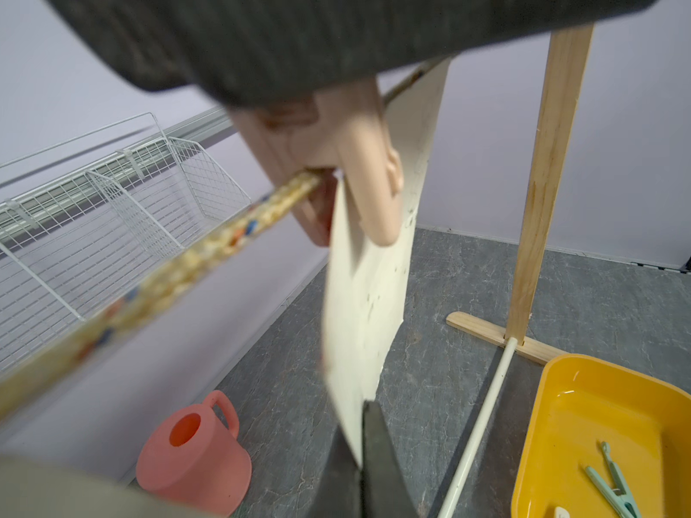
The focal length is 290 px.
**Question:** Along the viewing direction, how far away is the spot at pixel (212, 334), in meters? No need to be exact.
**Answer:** Close to 0.59 m.

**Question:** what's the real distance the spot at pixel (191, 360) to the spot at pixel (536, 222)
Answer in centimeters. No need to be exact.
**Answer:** My estimate is 60 cm.

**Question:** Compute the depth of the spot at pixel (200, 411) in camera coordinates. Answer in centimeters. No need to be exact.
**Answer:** Roughly 40 cm from the viewpoint.

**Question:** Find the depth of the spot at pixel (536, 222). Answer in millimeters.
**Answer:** I'd estimate 318 mm.

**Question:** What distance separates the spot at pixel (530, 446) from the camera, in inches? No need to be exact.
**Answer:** Estimated at 13 in.

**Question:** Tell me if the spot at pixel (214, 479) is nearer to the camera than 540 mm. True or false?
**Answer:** True.

